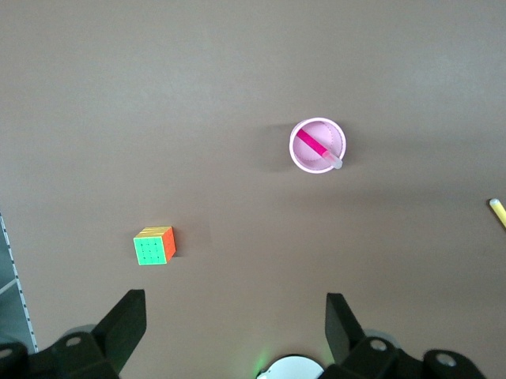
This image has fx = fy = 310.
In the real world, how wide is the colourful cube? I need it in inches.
Maybe 3.1 inches.

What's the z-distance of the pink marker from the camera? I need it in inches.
Approximately 21.2 inches.

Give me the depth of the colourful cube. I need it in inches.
Close to 24.0 inches.

